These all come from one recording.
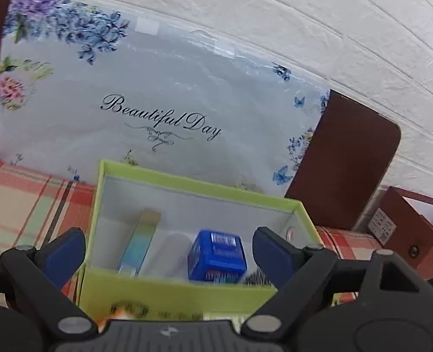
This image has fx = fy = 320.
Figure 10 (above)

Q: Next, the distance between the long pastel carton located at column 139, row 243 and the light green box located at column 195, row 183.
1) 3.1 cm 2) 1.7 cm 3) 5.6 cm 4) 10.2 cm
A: 4)
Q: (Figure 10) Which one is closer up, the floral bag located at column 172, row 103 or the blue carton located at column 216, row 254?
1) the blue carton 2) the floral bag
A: 1)
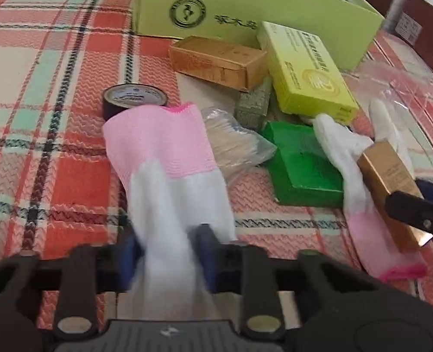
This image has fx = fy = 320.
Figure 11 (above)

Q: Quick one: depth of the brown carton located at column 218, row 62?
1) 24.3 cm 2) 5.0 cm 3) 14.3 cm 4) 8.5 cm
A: 1)
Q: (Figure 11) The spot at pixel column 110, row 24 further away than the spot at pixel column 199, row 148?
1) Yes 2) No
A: 1)
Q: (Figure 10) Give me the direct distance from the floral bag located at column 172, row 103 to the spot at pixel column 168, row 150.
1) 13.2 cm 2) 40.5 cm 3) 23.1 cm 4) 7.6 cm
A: 4)
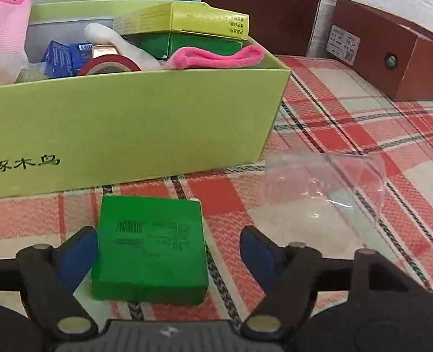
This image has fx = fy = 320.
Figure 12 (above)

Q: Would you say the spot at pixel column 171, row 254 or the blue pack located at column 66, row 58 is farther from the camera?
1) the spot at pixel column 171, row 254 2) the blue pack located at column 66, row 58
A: 2)
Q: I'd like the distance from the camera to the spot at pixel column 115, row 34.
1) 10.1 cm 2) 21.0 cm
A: 2)
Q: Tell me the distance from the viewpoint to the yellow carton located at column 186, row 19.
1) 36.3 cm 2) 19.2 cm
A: 2)
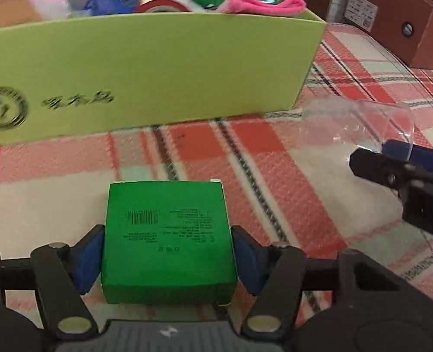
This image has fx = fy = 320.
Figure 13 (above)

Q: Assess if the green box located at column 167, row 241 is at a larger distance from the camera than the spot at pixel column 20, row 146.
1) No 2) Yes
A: 1)
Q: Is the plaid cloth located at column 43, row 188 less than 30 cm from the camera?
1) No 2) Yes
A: 2)
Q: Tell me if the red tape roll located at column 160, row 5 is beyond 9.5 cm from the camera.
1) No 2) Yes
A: 2)
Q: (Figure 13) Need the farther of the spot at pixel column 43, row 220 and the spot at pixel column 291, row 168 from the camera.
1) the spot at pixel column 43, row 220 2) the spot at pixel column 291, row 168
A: 2)
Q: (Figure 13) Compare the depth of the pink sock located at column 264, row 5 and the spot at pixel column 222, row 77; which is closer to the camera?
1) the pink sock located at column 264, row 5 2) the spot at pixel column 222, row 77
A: 1)
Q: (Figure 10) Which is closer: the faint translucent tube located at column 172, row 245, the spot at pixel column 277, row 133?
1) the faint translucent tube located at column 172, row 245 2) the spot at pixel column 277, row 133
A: 1)
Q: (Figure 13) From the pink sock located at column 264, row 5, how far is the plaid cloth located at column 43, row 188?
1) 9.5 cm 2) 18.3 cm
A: 2)
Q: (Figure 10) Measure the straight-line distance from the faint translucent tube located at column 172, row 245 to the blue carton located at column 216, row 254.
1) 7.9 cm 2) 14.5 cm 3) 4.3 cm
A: 1)
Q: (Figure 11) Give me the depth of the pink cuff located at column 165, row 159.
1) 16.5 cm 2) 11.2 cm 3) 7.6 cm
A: 1)
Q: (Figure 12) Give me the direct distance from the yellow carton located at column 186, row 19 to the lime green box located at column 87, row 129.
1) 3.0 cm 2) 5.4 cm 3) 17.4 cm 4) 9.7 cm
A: 4)
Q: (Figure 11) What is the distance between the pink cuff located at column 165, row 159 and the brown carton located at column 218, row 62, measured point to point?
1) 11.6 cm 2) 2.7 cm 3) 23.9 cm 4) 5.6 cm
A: 1)
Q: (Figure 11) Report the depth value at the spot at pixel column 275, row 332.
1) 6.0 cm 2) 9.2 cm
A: 1)
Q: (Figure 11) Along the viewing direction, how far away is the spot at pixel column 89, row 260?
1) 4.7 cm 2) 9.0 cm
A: 2)
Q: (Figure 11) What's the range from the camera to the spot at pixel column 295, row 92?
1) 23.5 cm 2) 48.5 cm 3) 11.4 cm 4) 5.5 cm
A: 1)
